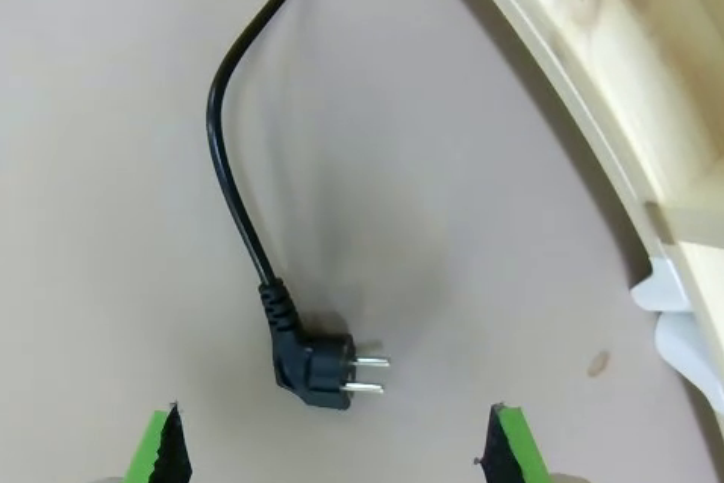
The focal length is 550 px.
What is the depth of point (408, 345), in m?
0.272
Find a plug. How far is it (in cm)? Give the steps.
Location: (315, 364)
Edges: (285, 388), (326, 333)
Apparent size = √((326 - 285)² + (388 - 333)²) = 69 px
Real size ≈ 3.2 cm
Depth = focal length × real size / apparent size = 550 × 3.2 / 69 = 25.5 cm
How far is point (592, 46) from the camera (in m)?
0.183
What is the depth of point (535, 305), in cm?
26.9
